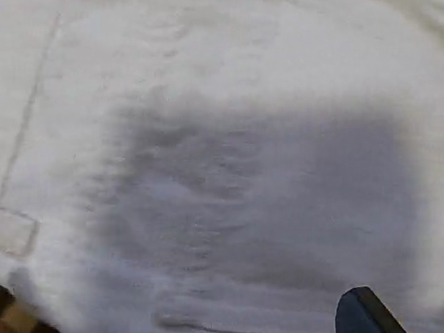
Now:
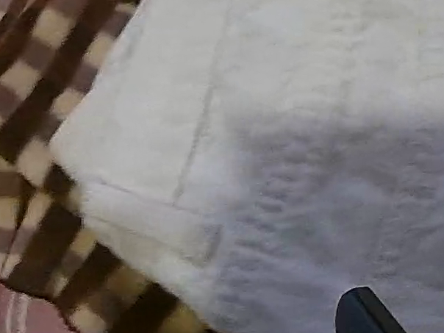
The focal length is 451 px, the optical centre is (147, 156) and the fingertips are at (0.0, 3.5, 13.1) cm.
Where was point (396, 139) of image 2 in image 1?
[205, 141]
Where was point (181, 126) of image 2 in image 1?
[6, 131]
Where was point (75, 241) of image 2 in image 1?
out of view
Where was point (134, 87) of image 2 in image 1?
out of view
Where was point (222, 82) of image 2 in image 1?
[44, 89]
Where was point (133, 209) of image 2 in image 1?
out of view
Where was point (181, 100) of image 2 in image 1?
[7, 105]
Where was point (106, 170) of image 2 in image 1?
out of view
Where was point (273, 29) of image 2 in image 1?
[95, 37]
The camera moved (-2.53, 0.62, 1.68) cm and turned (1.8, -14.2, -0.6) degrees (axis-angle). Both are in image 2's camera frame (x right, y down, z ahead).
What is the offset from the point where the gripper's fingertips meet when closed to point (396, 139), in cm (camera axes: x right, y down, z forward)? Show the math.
In image 1: (205, 141)
Lens distortion: too large to triangulate
Depth by eye ≈ 13.9 cm
Right of the camera ≈ 8.6 cm
Down from the camera ≈ -0.6 cm
Offset = (right, down, depth) − fingertips = (8.6, -0.6, 13.9) − (0.0, 3.5, 13.1) = (8.6, -4.1, 0.8) cm
Would closing now pinch that exact spot? no
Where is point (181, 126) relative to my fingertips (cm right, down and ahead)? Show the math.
In image 1: (6, 131)
Lens distortion: too large to triangulate
Depth by eye ≈ 16.8 cm
Right of the camera = (x − centre x) × depth ÷ focal length = (181 − 147) × 16.8 ÷ 451 = 1.3 cm
Down from the camera = (y − centre y) × depth ÷ focal length = (126 − 156) × 16.8 ÷ 451 = -1.1 cm
Offset = (right, down, depth) − fingertips = (1.3, -1.1, 16.8) − (0.0, 3.5, 13.1) = (1.3, -4.6, 3.7) cm
Would closing now pinch that exact spot? no
